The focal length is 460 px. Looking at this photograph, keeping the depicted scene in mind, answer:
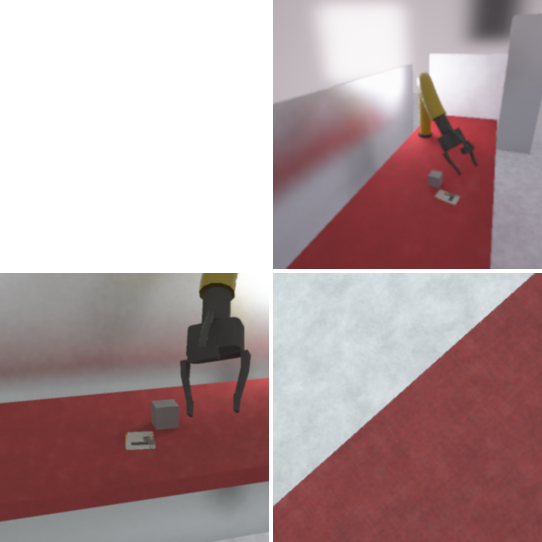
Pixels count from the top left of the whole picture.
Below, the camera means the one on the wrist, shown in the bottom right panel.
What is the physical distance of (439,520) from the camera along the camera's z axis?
6.34 inches

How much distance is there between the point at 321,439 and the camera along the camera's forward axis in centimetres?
102.3

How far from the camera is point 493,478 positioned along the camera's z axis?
15.9cm

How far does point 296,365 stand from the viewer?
1.131 m

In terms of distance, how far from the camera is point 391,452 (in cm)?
18.0

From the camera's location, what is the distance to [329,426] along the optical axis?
1.028 m
